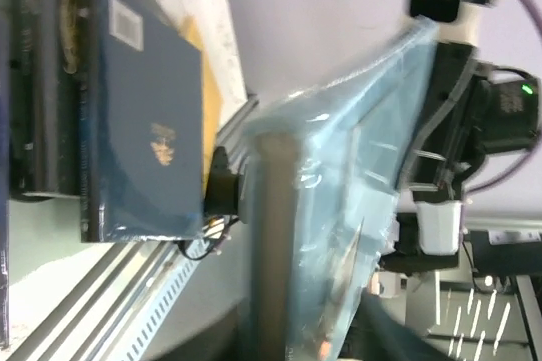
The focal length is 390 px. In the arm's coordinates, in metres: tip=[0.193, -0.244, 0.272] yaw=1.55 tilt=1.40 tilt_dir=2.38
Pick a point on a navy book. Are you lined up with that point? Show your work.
Navy book: pixel (141, 99)
Where the gripper would land if it went straight down: left of the picture
Offset right in the picture ≈ 0.167 m
Offset up in the picture ≈ 0.127 m
Picture right, in the arm's axes = (cos(yaw), sin(yaw)) = (cos(1.55), sin(1.55)) = (0.021, 1.000)
Picture up, in the arm's axes = (-sin(yaw), cos(yaw)) = (-1.000, 0.021)
Move = offset right × picture right + offset up × picture up = 0.167 × (0.021, 1.000) + 0.127 × (-1.000, 0.021) = (-0.123, 0.170) m
Target = tip + move = (0.193, -0.244) + (-0.123, 0.170) = (0.070, -0.074) m
Length of the move = √((-0.123)² + 0.170²) = 0.210 m
Lined up (within 0.02 m)? 0.210 ≥ 0.02, so no
